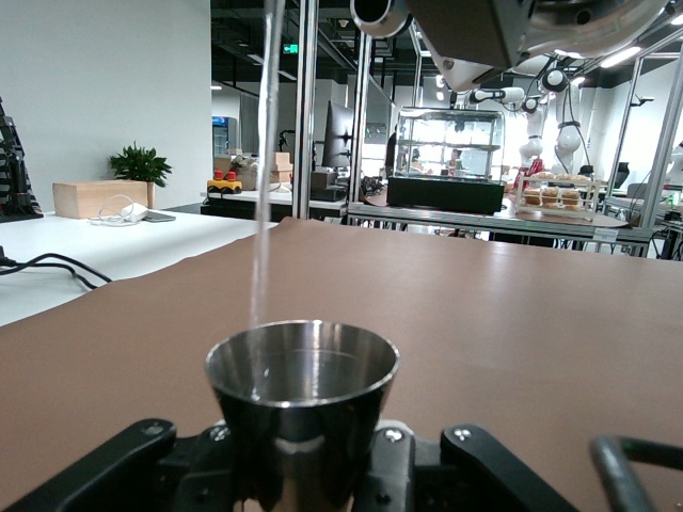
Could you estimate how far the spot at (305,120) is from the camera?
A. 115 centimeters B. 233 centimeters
A

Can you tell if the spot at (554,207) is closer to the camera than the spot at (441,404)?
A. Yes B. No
B

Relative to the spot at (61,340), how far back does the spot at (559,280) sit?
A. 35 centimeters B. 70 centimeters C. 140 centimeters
A

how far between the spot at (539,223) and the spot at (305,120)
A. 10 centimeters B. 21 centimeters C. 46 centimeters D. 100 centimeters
D

